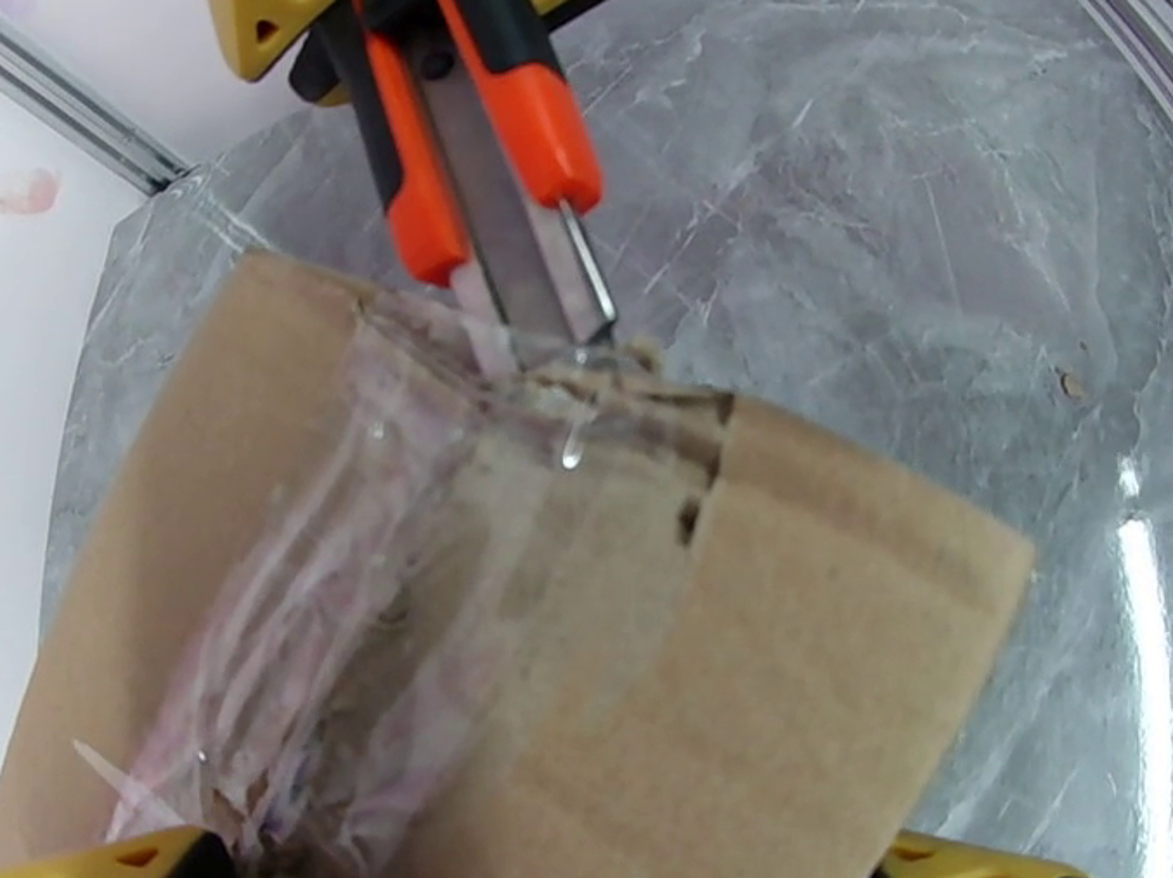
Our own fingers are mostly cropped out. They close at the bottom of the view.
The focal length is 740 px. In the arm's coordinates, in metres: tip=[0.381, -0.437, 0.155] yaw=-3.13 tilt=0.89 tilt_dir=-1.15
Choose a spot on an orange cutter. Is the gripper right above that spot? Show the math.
Orange cutter: pixel (492, 163)
Spot straight below the gripper: (547, 872)
Gap right in the picture ≈ 0.005 m, ignoring height (the point only appears left of the landing spot because of the viewpoint)
Gap up in the picture ≈ 0.092 m
Picture right, in the arm's axes = (cos(yaw), sin(yaw)) = (cos(-3.13), sin(-3.13)) = (-1.000, -0.012)
Picture up, in the arm's axes = (-sin(yaw), cos(yaw)) = (0.012, -1.000)
Move = gap right * picture right + gap up * picture up = 0.005 * (-1.000, -0.012) + 0.092 * (0.012, -1.000) = (-0.004, -0.092) m
New position = tip + move = (0.381, -0.437) + (-0.004, -0.092) = (0.377, -0.529) m
Length of the move = sqrt((-0.004)^2 + (-0.092)^2) = 0.092 m
Lined up (within 0.02 m)? 0.092 >= 0.02, so no
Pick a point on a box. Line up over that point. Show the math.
Box: pixel (789, 667)
Spot straight below the gripper: (547, 872)
Gap right in the picture ≈ 0.034 m
Gap up in the picture ≈ 0.025 m
Picture right, in the arm's axes = (cos(yaw), sin(yaw)) = (cos(-3.13), sin(-3.13)) = (-1.000, -0.012)
Picture up, in the arm's axes = (-sin(yaw), cos(yaw)) = (0.012, -1.000)
Move = gap right * picture right + gap up * picture up = 0.034 * (-1.000, -0.012) + 0.025 * (0.012, -1.000) = (-0.034, -0.025) m
New position = tip + move = (0.381, -0.437) + (-0.034, -0.025) = (0.347, -0.462) m
Length of the move = sqrt((-0.034)^2 + (-0.025)^2) = 0.042 m
Lined up to begin with (within 0.02 m)? 0.042 >= 0.02, so no
